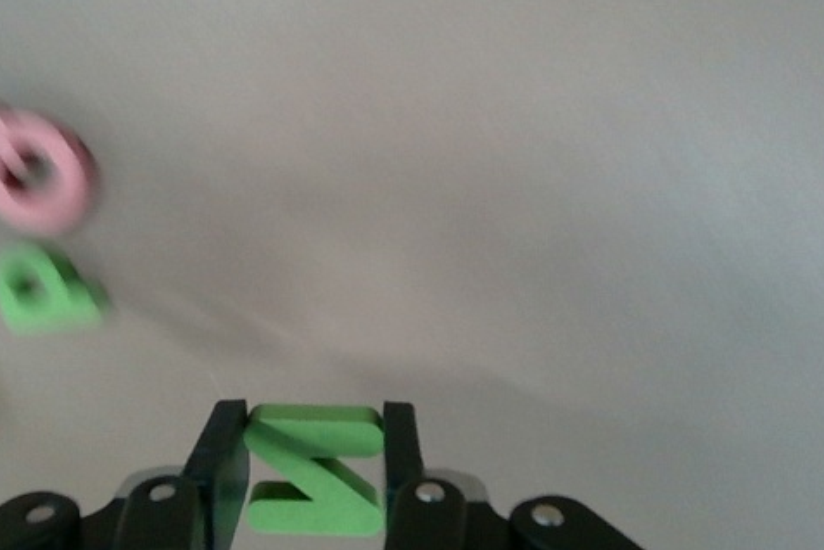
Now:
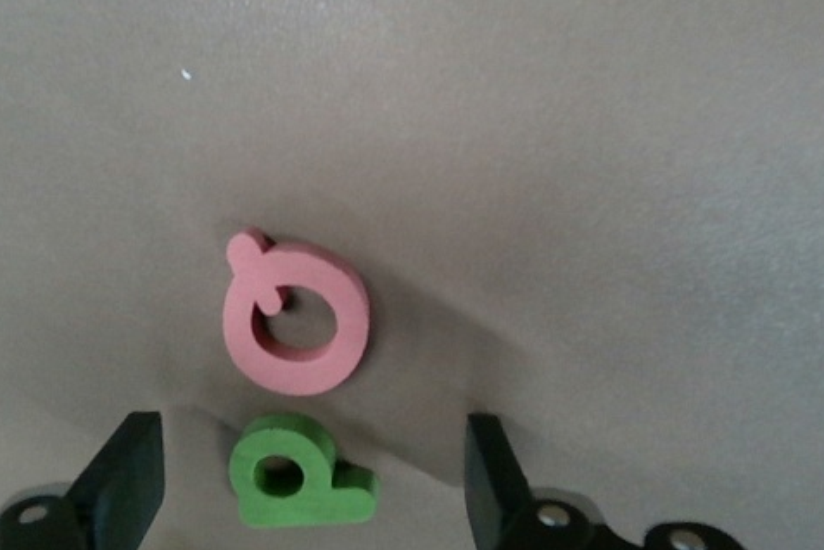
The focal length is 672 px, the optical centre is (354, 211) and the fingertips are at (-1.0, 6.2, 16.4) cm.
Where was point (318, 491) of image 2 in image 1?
[59, 303]
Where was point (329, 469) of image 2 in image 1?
[66, 289]
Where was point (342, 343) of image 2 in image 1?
[68, 195]
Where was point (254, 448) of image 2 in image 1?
[10, 269]
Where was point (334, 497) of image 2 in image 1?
[71, 309]
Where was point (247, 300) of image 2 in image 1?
out of view
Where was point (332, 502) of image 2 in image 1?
[68, 310]
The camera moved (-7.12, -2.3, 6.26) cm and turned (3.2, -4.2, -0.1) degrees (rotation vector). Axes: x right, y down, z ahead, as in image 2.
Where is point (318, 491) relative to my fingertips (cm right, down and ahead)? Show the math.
Match in image 1: (59, 303)
Lens distortion: small
With the camera's turn undone = (59, 303) rotated by (-3.2, 4.2, 0.1) degrees = (113, 338)
Parallax in x = 113 - 318 = -205 px
Pixels from centre = 113 - 354 = -241 px
Depth = (focal length · move right - pixels from centre · move ahead) / parallax = (672 · (-7.12) - (-241) · 6.26) / (-205) = (-4784.64 - (-1508.66)) / (-205) = -3275.98 / (-205) = 16.0 cm
Right of the camera = (x - centre x) · depth / focal length = (318 - 354) · 16.0 / 672 = -0.9 cm
Down from the camera = (y - centre y) · depth / focal length = (491 - 211) · 16.0 / 672 = 6.7 cm
From the fingertips = (right, down, depth) - fingertips = (-0.9, 6.7, 16.0) - (-1.0, 6.2, 16.4) = (0.1, 0.5, -0.4) cm
Would closing now pinch that exact spot? yes
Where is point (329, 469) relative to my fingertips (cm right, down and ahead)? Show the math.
Match in image 1: (66, 289)
Lens distortion: small
With the camera's turn undone = (66, 289) rotated by (-3.2, 4.2, 0.1) degrees = (120, 324)
Parallax in x = 120 - 329 = -209 px
Pixels from centre = 120 - 354 = -234 px
Depth = (focal length · move right - pixels from centre · move ahead) / parallax = (672 · (-7.12) - (-234) · 6.26) / (-209) = (-4784.64 - (-1464.84)) / (-209) = -3319.8 / (-209) = 15.9 cm
Right of the camera = (x - centre x) · depth / focal length = (329 - 354) · 15.9 / 672 = -0.6 cm
Down from the camera = (y - centre y) · depth / focal length = (469 - 211) · 15.9 / 672 = 6.1 cm
From the fingertips = (right, down, depth) - fingertips = (-0.6, 6.1, 15.9) - (-1.0, 6.2, 16.4) = (0.4, -0.1, -0.5) cm
Would closing now pinch that exact spot? yes
